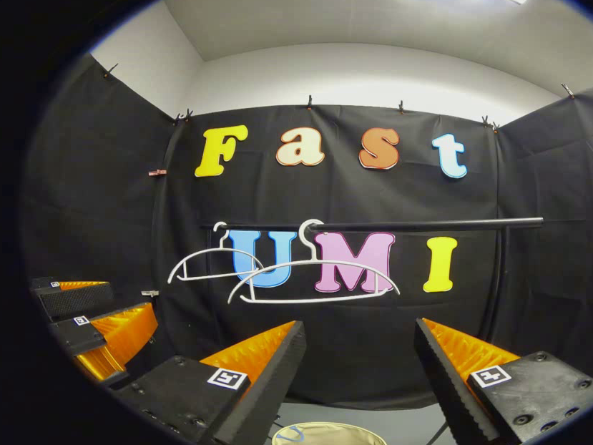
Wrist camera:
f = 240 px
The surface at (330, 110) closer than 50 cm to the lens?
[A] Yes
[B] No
B
